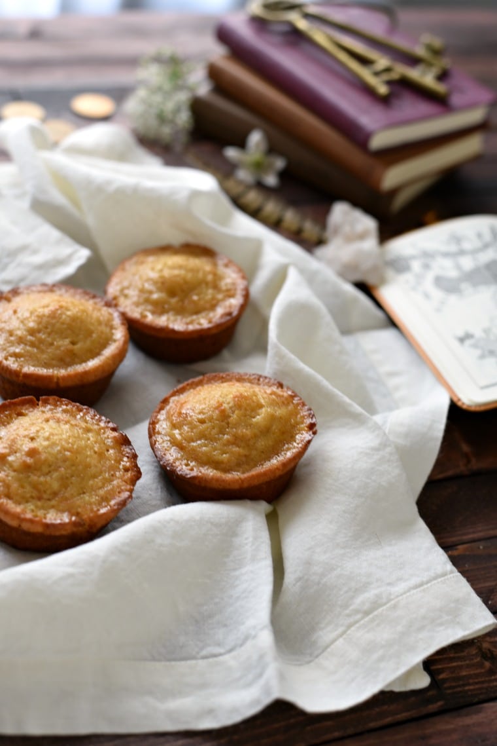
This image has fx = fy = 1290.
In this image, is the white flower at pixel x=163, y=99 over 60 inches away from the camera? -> no
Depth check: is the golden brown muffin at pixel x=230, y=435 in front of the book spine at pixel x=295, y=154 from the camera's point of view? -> yes
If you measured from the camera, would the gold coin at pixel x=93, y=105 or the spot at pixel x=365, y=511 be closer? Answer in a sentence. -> Between the gold coin at pixel x=93, y=105 and the spot at pixel x=365, y=511, the one closer to the camera is the spot at pixel x=365, y=511.
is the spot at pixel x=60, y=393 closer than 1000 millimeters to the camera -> yes
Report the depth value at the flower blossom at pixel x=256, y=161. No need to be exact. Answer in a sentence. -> Seen from the camera, the flower blossom at pixel x=256, y=161 lies at a depth of 77 centimeters.
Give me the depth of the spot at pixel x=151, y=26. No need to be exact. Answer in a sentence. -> In camera coordinates, the spot at pixel x=151, y=26 has a depth of 92 centimeters.
